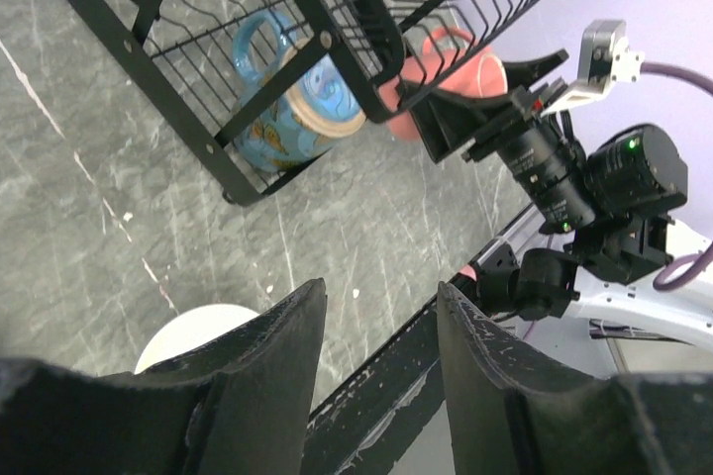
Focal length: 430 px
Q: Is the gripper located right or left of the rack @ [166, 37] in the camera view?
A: right
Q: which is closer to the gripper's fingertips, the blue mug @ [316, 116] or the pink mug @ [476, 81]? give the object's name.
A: blue mug
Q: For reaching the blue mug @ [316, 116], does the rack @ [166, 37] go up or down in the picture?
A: down
